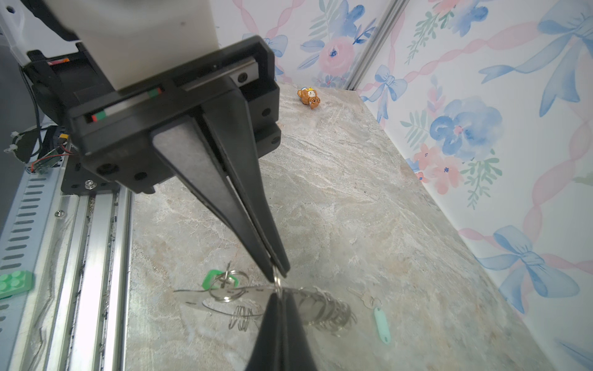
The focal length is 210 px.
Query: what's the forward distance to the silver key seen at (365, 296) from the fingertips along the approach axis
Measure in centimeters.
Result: 18.6 centimeters.
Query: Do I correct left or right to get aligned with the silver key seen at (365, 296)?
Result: Right.
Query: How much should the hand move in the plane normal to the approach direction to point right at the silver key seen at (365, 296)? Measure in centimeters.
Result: Right 14.4 centimeters, down 24.1 centimeters.
